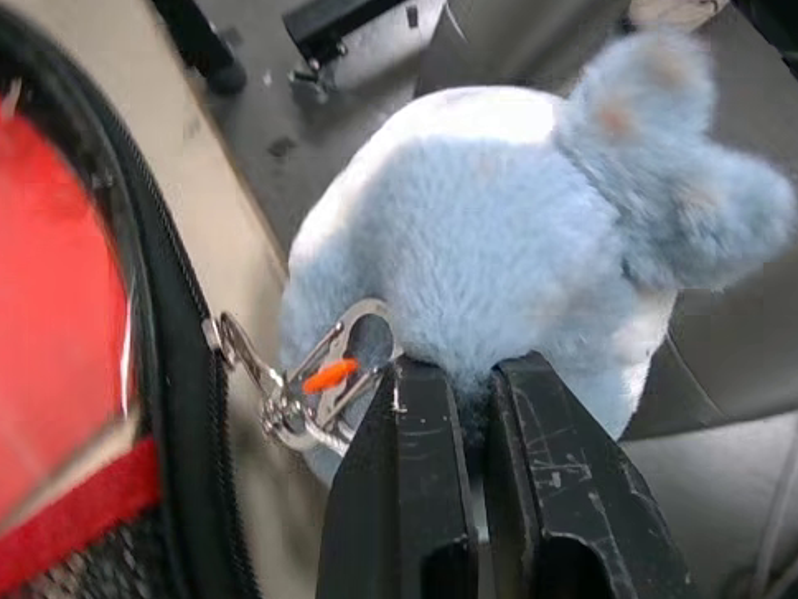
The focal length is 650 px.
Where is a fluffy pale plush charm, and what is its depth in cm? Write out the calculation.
Location: (520, 221)
Endpoints: (430, 362), (701, 47)
Apparent span = sqrt((701 - 430)**2 + (362 - 47)**2) = 416 px
Real span ~ 5.6 cm
Depth = focal length * real span / apparent span = 650 * 5.6 / 416 = 8.7 cm
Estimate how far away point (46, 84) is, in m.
0.155
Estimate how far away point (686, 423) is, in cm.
38.1
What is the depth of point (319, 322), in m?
0.108
